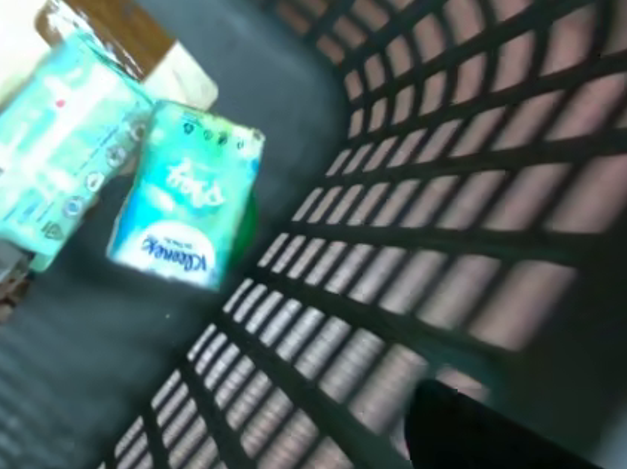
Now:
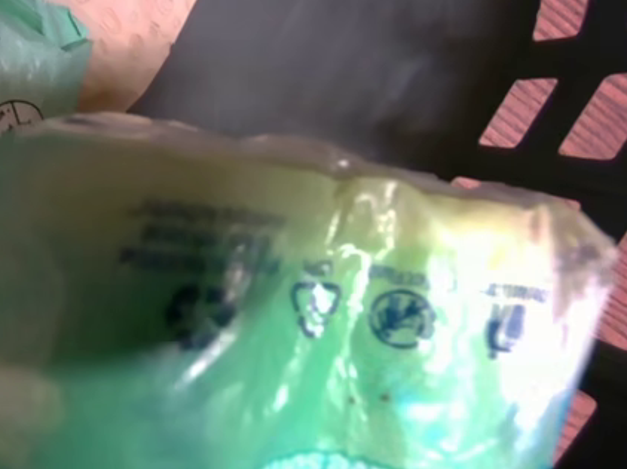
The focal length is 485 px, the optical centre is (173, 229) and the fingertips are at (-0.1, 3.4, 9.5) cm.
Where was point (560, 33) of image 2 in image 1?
[355, 134]
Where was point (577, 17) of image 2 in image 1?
[359, 128]
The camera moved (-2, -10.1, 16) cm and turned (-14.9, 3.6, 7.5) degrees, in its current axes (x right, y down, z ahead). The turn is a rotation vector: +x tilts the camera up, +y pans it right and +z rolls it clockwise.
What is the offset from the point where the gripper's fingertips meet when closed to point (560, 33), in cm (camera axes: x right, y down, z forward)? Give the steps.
Same point in image 1: (355, 134)
Lens distortion: small
With the camera's turn undone = (355, 134) rotated by (14.9, -3.6, -7.5) degrees = (313, -27)
Parallax in x = 313 - 560 = -247 px
Pixels from centre = 313 - 173 = 140 px
Depth = (focal length * move right - pixels from centre * move ahead) / parallax = (485 * (-2) - 140 * 16) / (-247) = (-970 - 2240) / (-247) = -3210 / (-247) = 13.0 cm
Right of the camera: about 10.5 cm
Down from the camera: about -5.4 cm
From the fingertips = (right, down, depth) - fingertips = (10.5, -5.4, 13.0) - (-0.1, 3.4, 9.5) = (10.6, -8.8, 3.5) cm
Would closing now pinch that exact spot? no
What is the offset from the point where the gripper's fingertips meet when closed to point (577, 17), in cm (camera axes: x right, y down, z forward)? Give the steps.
Same point in image 1: (359, 128)
Lens distortion: small
With the camera's turn undone = (359, 128) rotated by (14.9, -3.6, -7.5) degrees = (317, -35)
Parallax in x = 317 - 577 = -260 px
Pixels from centre = 317 - 173 = 144 px
Depth = (focal length * move right - pixels from centre * move ahead) / parallax = (485 * (-2) - 144 * 16) / (-260) = (-970 - 2304) / (-260) = -3274 / (-260) = 12.6 cm
Right of the camera = (x - centre x) * depth / focal length = (577 - 173) * 12.6 / 485 = 10.5 cm
Down from the camera = (y - centre y) * depth / focal length = (17 - 229) * 12.6 / 485 = -5.5 cm
From the fingertips = (right, down, depth) - fingertips = (10.5, -5.5, 12.6) - (-0.1, 3.4, 9.5) = (10.6, -8.9, 3.1) cm
Would closing now pinch that exact spot? no
